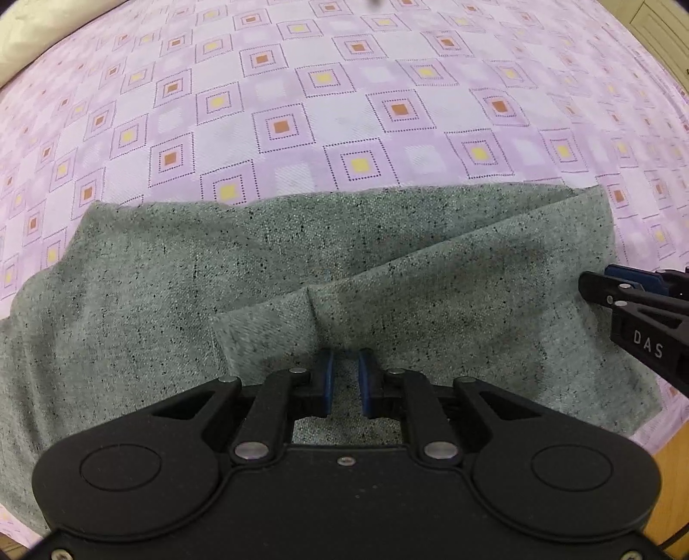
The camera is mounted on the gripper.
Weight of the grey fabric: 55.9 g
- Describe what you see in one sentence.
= A grey speckled piece of fabric with a folded-over part lies on a light purple sheet patterned with squares, with a black gripper in front of it and part of another black device at the right edge.
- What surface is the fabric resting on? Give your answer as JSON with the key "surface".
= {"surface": "light purple sheet with a pattern of squares"}
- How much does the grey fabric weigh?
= 55.9 g
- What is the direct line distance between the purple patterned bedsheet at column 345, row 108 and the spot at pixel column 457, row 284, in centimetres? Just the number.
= 14
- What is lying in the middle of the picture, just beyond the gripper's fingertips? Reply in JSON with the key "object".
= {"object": "folded grey speckled fabric"}
